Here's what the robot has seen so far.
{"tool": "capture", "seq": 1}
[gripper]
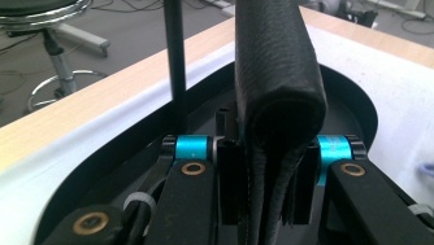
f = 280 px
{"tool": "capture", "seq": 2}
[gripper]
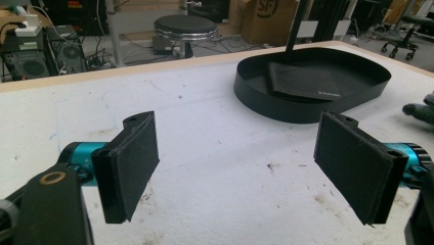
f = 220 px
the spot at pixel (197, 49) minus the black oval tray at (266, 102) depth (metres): 2.028
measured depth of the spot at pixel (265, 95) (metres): 0.268
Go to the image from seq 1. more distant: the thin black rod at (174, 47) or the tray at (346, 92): tray
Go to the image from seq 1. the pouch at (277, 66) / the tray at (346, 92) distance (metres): 0.234
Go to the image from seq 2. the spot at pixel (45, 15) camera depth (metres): 1.595
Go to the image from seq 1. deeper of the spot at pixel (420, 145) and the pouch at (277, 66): spot at pixel (420, 145)
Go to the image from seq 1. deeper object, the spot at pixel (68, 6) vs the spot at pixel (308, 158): spot at pixel (68, 6)
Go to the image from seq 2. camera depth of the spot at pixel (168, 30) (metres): 1.001
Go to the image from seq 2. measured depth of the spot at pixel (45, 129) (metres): 0.226
